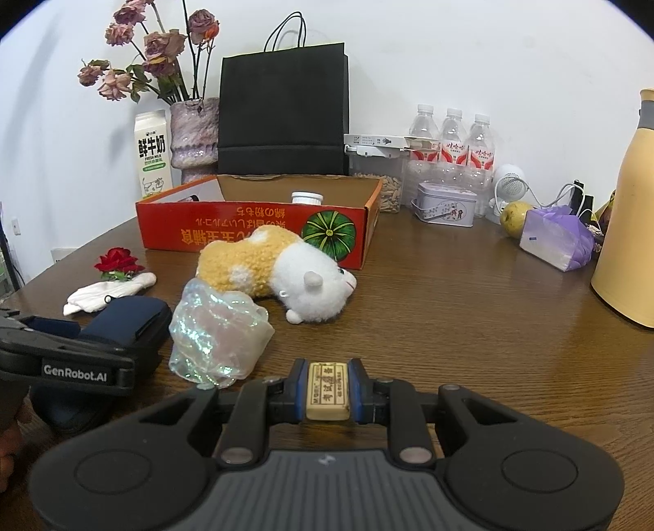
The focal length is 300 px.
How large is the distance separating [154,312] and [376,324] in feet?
0.594

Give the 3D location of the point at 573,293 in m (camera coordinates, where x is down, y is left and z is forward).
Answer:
(-0.002, -0.323, 0.302)

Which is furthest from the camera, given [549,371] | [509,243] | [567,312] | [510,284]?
[509,243]

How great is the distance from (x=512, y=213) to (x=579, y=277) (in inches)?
6.40

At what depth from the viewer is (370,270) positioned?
0.338 m

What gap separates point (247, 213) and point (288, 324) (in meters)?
0.153

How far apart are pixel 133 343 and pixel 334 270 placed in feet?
0.533

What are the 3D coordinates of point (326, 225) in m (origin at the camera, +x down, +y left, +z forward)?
(-0.072, 0.001, 0.313)

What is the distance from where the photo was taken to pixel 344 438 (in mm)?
154

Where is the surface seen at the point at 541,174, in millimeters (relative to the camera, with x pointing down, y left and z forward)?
(-278, -494, 531)

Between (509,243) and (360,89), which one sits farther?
(360,89)

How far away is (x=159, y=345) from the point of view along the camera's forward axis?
0.207m

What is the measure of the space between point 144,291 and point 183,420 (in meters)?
0.277

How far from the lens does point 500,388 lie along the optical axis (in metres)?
0.181

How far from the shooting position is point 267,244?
258 millimetres

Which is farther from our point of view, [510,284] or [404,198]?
[404,198]

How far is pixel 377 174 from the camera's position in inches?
20.78

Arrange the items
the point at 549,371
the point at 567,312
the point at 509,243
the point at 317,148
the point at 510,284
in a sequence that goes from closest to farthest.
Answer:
1. the point at 549,371
2. the point at 567,312
3. the point at 510,284
4. the point at 509,243
5. the point at 317,148

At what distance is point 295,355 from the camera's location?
21.3 centimetres

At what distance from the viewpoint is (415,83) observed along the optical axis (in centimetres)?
50.0

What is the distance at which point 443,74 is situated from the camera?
47.7 cm

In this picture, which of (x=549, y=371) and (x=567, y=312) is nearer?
(x=549, y=371)

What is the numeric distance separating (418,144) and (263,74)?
31.6cm
